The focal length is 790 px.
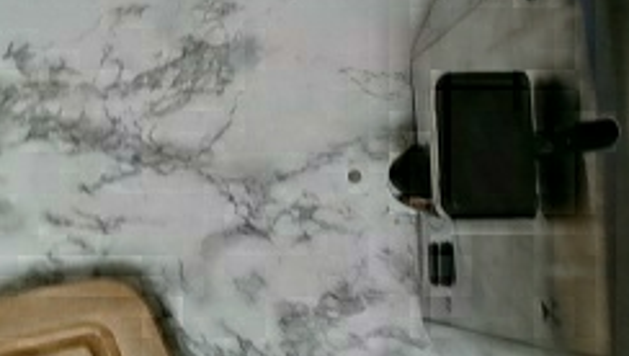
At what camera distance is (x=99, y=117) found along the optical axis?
0.34m

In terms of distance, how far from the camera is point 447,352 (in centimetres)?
30.6

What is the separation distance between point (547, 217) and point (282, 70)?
0.17 m

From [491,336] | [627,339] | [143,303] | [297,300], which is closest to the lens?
[627,339]

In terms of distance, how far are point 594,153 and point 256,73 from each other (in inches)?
7.33

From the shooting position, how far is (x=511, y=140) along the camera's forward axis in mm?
200

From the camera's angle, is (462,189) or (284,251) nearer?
(462,189)

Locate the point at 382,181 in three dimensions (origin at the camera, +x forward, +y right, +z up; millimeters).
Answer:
(355, 31, -2)

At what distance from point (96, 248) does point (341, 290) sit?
0.10 metres

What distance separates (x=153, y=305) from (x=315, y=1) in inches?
5.89

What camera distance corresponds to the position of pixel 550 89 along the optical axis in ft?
0.70

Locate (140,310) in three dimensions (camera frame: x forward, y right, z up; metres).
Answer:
(0.317, -0.067, -0.051)

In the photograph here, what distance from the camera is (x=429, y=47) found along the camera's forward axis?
327mm

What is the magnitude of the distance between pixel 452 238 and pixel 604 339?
0.10 metres

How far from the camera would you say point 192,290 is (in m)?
0.34

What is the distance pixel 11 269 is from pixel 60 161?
0.05m

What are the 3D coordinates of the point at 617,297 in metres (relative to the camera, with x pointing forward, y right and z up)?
(0.193, 0.074, -0.029)

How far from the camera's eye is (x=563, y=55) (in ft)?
0.69

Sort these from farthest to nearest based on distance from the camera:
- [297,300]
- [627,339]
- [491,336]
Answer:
1. [297,300]
2. [491,336]
3. [627,339]

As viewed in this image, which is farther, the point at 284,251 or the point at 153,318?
the point at 284,251

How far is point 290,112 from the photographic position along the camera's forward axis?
1.155 ft

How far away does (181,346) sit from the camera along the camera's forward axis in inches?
13.24

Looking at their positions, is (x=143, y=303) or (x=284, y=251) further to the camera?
(x=284, y=251)
